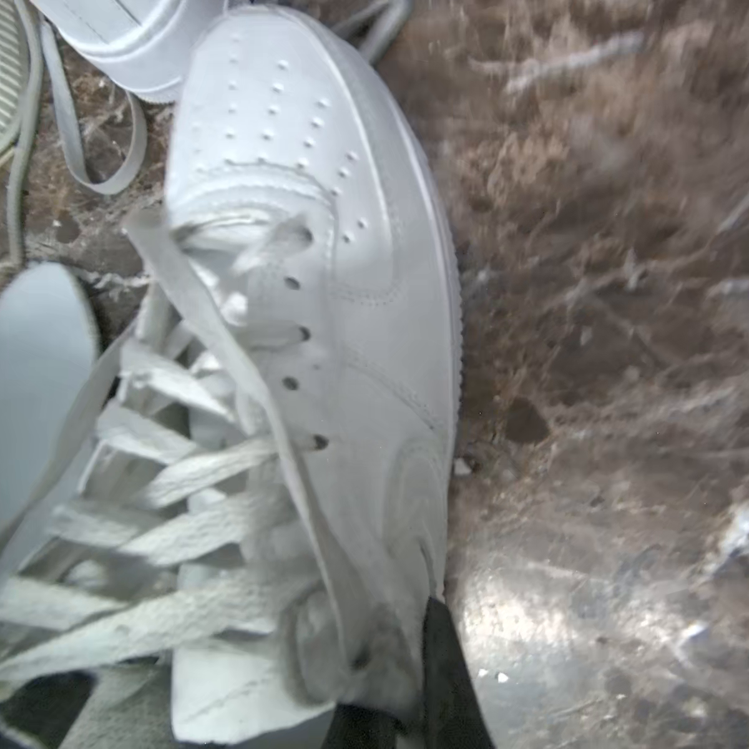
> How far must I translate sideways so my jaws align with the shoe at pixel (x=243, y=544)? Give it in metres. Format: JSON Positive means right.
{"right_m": -0.029}
